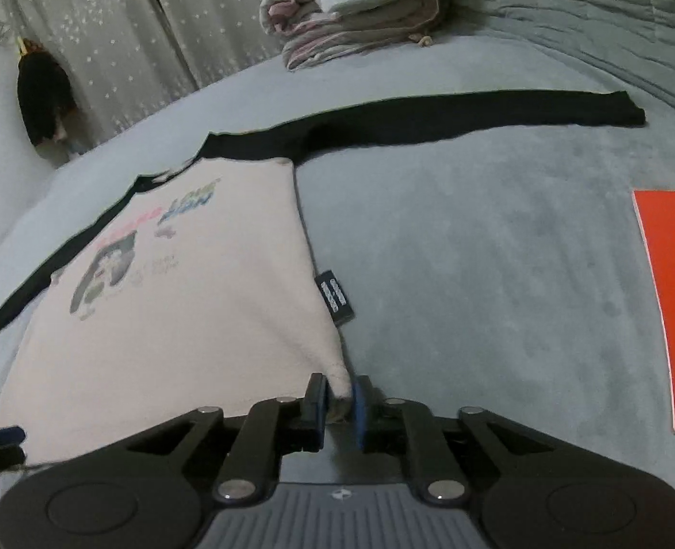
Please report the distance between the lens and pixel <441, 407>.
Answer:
15.8 centimeters
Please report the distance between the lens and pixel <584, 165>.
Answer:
23.5 centimeters
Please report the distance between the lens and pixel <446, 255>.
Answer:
22.5 centimeters
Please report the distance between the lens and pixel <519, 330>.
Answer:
16.7 centimeters
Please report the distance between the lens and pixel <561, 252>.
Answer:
18.7 centimeters
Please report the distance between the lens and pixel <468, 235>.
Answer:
23.0 centimeters
